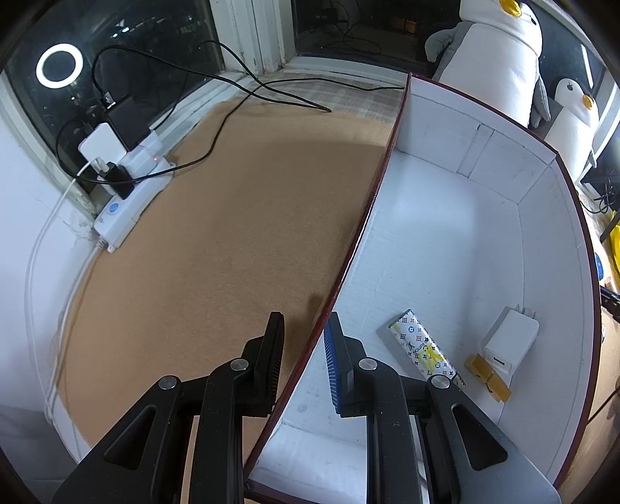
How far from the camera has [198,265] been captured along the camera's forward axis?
0.651 feet

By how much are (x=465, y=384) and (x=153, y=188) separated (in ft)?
1.206

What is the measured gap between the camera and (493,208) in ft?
0.682

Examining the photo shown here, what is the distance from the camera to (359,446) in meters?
0.128

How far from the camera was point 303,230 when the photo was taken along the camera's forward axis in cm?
20.7

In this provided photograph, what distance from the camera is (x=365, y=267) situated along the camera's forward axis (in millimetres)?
186

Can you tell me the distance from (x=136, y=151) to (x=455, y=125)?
13.79 inches

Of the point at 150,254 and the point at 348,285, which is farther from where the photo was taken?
the point at 150,254

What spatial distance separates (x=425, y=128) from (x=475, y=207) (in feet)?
0.333

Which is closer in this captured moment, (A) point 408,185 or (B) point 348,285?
(B) point 348,285

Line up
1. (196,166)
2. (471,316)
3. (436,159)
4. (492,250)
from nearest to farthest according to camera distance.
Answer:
(471,316)
(492,250)
(436,159)
(196,166)

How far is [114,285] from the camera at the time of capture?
0.634 ft

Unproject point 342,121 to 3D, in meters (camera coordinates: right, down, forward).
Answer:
(0.049, -0.184, 0.280)

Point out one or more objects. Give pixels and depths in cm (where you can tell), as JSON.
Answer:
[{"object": "patterned lighter", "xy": [421, 347], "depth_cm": 14.7}, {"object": "charger", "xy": [510, 341]}, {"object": "wooden clip", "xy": [487, 374], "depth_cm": 13.0}]

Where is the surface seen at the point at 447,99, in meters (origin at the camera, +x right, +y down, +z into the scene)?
(0.137, -0.153, 0.162)

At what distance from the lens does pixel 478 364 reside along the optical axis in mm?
137

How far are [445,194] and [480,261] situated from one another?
82 millimetres

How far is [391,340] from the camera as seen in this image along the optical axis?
0.161m
